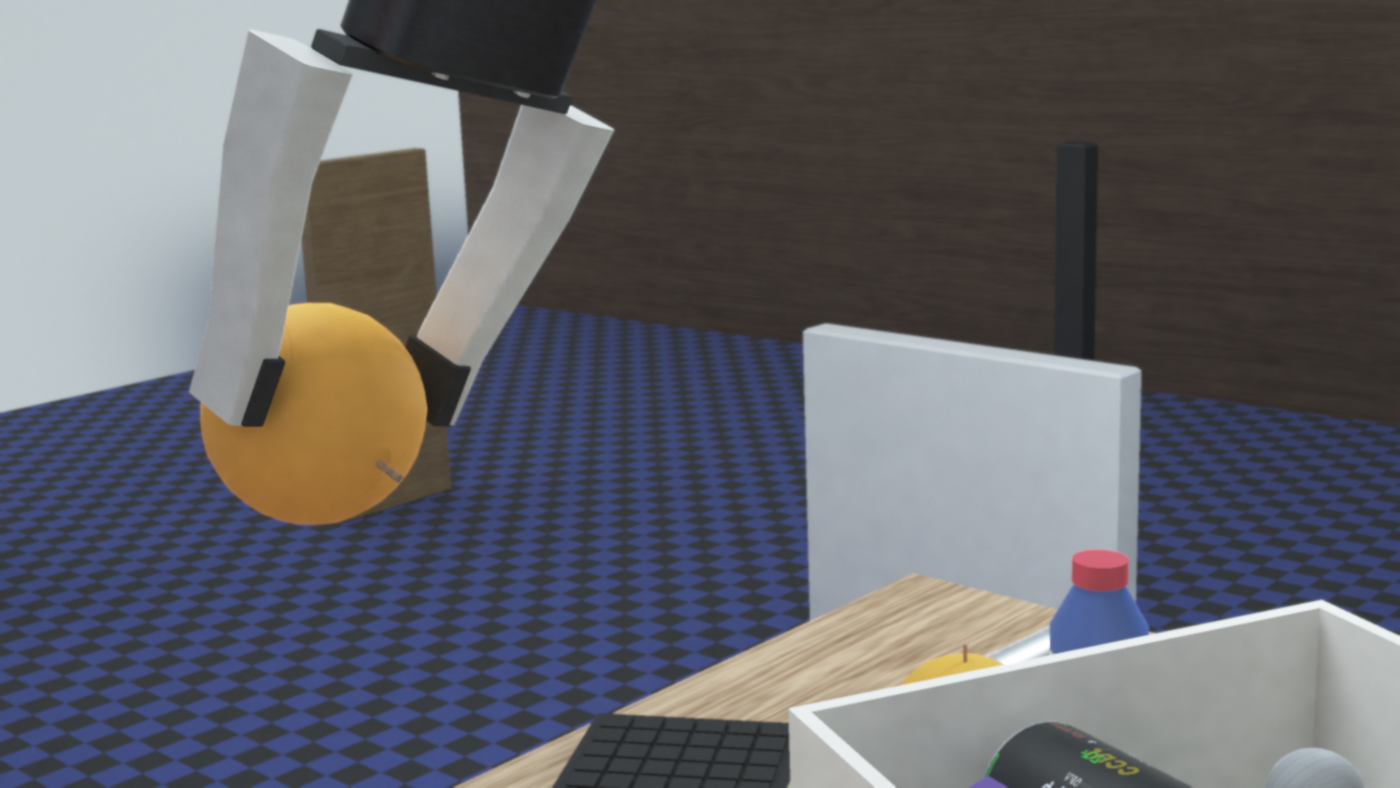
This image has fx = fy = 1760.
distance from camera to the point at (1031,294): 4.82 metres
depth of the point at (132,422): 4.74 metres
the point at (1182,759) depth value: 0.88 metres
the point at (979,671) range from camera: 0.83 metres
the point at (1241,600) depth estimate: 3.16 metres
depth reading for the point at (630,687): 2.89 metres
